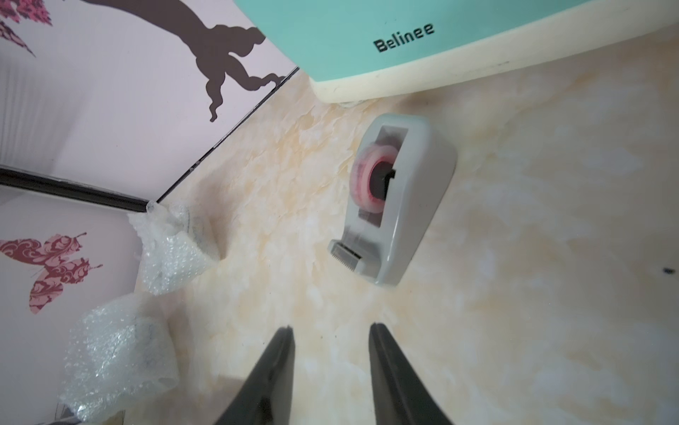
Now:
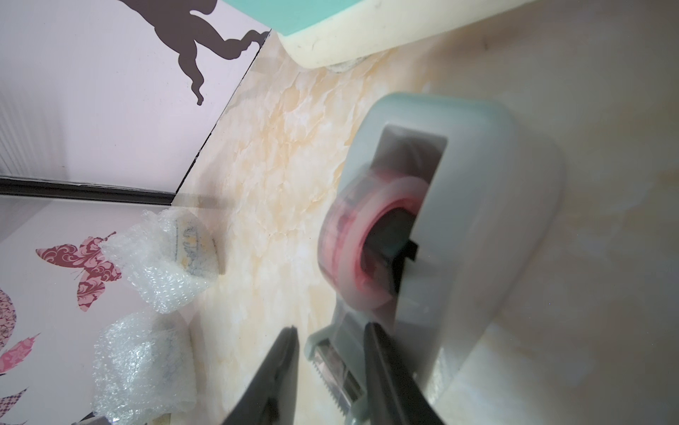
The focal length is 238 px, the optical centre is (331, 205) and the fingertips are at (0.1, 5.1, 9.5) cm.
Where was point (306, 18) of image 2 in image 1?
[339, 75]
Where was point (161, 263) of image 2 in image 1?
[181, 235]
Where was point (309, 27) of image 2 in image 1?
[335, 79]
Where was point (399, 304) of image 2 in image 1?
[385, 204]
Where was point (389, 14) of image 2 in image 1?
[384, 80]
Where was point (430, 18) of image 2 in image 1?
[403, 86]
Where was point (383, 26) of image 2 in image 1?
[378, 86]
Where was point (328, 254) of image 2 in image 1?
[354, 184]
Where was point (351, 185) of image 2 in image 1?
[362, 151]
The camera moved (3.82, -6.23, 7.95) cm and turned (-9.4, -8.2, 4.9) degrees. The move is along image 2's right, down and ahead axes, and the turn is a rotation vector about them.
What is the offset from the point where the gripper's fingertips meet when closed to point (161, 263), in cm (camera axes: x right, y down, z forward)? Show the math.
In image 1: (181, 235)
Lens distortion: small
Without the rotation = (181, 235) rotated by (9.4, 8.2, -4.9) degrees = (227, 205)
Disparity in x = 227 − 161 = 66 px
Pixels from centre = 227 − 331 = -104 px
Depth = (focal length × move right − pixels from centre × move ahead) ÷ disparity = (238 × 3.82 − (-104) × 7.95) ÷ 66 = (909.16 − (-826.8)) ÷ 66 = 1735.96 ÷ 66 = 26.3 cm
Right of the camera ≈ -18.8 cm
Down from the camera ≈ 6.0 cm
Offset = (right, down, depth) − fingertips = (-18.8, 6.0, 26.3) − (0.1, 5.1, 9.5) = (-18.9, 0.9, 16.8) cm
Between the fingers? no
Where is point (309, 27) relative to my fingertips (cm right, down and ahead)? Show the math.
In image 1: (335, 79)
Lens distortion: small
Without the rotation = (335, 79) rotated by (9.4, 8.2, -4.9) degrees = (358, 21)
Disparity in x = 358 − 309 = 49 px
Pixels from centre = 358 − 331 = 27 px
Depth = (focal length × move right − pixels from centre × move ahead) ÷ disparity = (238 × 3.82 − 27 × 7.95) ÷ 49 = (909.16 − 214.65) ÷ 49 = 694.51 ÷ 49 = 14.2 cm
Right of the camera ≈ -1.3 cm
Down from the camera ≈ -9.9 cm
Offset = (right, down, depth) − fingertips = (-1.3, -9.9, 14.2) − (0.1, 5.1, 9.5) = (-1.4, -15.0, 4.7) cm
Between the fingers? no
